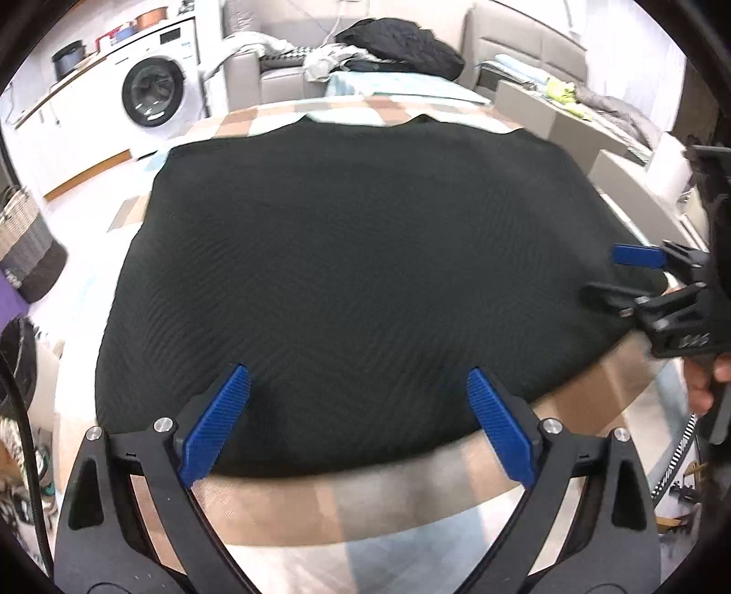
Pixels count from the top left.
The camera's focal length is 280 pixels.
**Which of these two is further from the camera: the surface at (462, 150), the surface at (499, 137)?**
surface at (499, 137)

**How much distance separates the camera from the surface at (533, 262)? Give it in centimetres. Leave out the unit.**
18.2

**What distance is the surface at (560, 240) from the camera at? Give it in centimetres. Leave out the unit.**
19.7

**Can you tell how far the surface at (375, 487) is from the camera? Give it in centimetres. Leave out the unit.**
10.8

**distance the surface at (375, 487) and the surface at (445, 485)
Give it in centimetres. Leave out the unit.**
3.4

